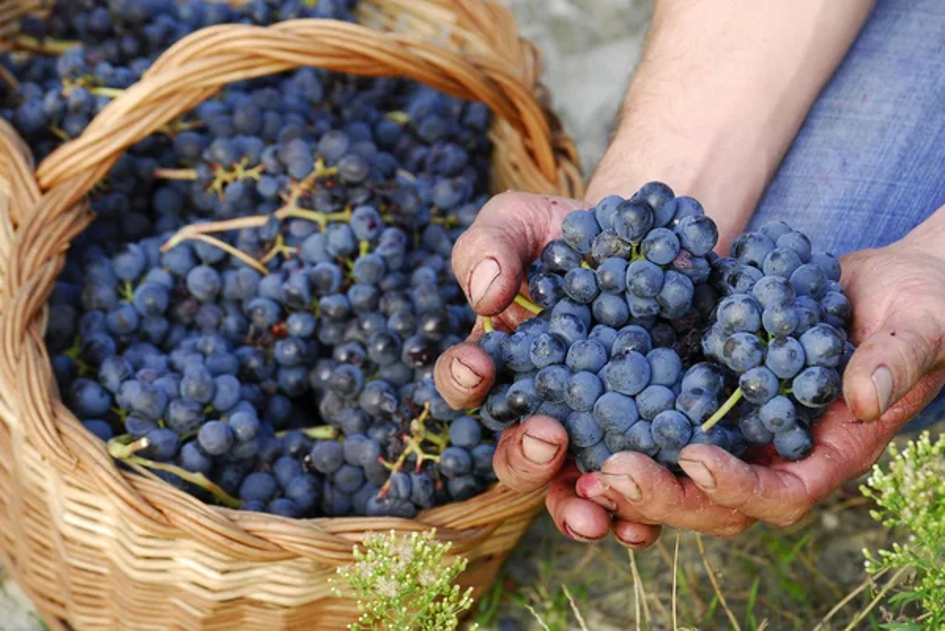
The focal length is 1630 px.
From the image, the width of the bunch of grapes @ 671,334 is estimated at 12.3 cm.
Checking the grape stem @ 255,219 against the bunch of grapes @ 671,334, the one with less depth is the bunch of grapes.
